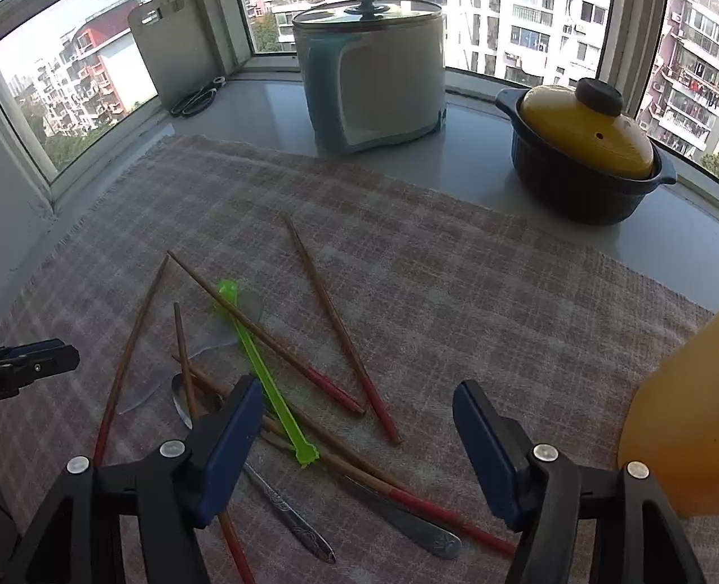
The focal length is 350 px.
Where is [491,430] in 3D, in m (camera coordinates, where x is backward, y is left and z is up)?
(-0.084, -0.036, -0.038)

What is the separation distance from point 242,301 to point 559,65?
19.28 inches

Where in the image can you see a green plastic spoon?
[261,372]

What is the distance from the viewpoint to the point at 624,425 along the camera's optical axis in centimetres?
17.7

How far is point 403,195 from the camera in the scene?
316 mm

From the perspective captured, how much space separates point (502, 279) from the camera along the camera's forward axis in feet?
0.841

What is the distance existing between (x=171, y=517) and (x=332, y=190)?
0.313 m

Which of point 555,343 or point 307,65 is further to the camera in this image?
point 307,65

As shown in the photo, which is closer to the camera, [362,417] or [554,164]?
[362,417]

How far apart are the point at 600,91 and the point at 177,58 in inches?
26.09

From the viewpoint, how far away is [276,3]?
456 mm

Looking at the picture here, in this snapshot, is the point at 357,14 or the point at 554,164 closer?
the point at 554,164

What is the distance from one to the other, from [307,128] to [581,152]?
326mm

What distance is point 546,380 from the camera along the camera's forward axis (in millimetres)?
209

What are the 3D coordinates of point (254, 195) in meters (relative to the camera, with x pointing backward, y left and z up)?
(-0.339, 0.108, 0.100)

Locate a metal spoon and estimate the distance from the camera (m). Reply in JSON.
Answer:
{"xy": [291, 516], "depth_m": 0.179}

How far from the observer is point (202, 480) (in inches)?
2.61

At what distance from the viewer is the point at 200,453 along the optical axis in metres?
0.073

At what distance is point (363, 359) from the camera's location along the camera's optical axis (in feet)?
0.767
